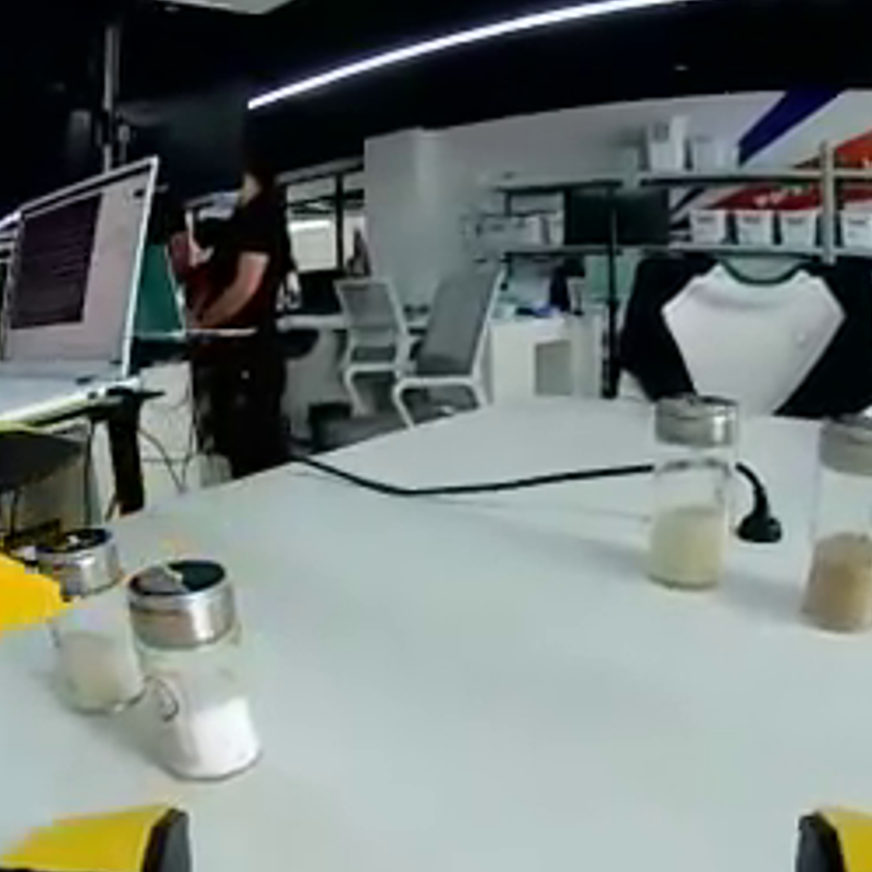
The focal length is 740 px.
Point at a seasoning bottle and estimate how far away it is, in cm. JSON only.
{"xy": [698, 428], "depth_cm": 44.1}
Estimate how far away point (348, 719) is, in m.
0.333
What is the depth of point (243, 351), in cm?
219.7
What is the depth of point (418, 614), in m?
0.445
